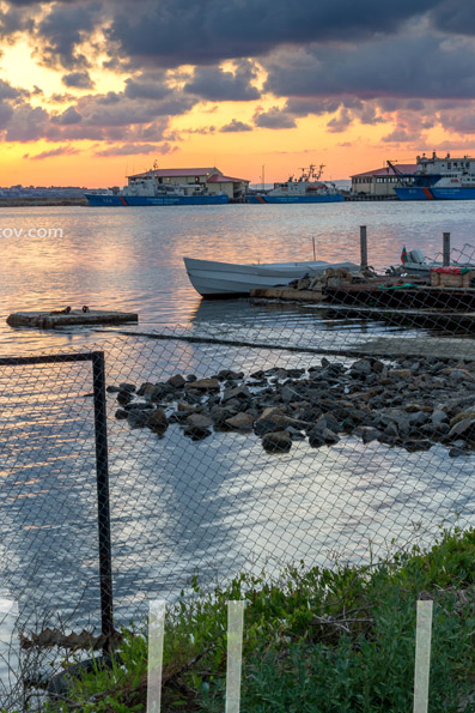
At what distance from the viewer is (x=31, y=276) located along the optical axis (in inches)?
2761

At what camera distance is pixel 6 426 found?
18.4 meters

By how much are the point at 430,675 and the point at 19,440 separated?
13806mm

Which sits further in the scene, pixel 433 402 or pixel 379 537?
pixel 433 402

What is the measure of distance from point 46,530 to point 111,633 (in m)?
5.45

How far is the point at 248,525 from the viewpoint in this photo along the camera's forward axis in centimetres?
1180

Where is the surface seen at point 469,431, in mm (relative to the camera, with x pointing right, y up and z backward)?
(3780, -1229, -15629)

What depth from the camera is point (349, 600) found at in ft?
19.5

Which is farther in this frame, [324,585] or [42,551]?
[42,551]

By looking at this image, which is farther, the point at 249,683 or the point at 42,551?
the point at 42,551

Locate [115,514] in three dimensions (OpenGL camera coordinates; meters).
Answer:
(-1.60, -2.08, -12.64)

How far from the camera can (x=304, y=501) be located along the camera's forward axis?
12.6 metres

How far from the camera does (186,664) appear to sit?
522 centimetres

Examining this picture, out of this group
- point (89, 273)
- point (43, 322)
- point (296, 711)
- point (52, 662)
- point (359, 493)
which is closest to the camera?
point (296, 711)

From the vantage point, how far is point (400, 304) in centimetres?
3290

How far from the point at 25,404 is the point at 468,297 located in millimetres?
15088

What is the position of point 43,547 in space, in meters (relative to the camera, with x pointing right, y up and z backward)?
(-2.28, -2.23, -11.29)

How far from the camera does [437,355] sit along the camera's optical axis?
23.5 metres

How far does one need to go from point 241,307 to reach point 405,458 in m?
25.8

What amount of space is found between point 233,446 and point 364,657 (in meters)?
12.0

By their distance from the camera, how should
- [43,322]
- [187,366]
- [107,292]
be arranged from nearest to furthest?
[187,366] → [43,322] → [107,292]

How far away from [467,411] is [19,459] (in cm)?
756

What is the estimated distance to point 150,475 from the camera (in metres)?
14.8
